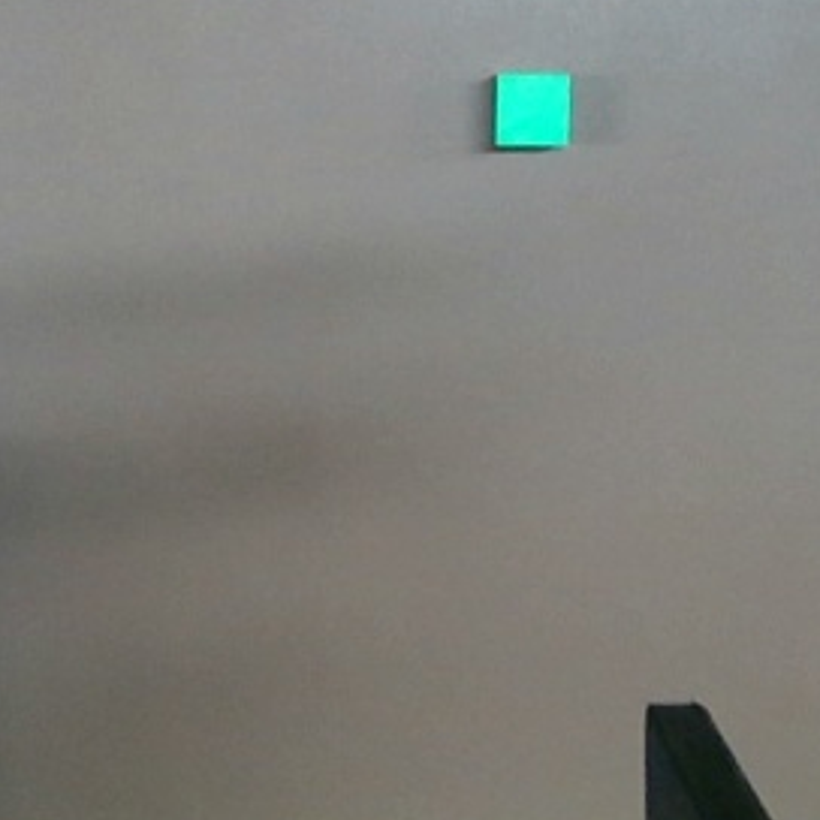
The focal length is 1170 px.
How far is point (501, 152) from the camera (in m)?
0.598
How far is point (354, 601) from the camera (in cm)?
65.5
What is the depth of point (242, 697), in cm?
67.2
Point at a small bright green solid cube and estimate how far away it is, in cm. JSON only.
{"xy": [532, 100], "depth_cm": 56.5}
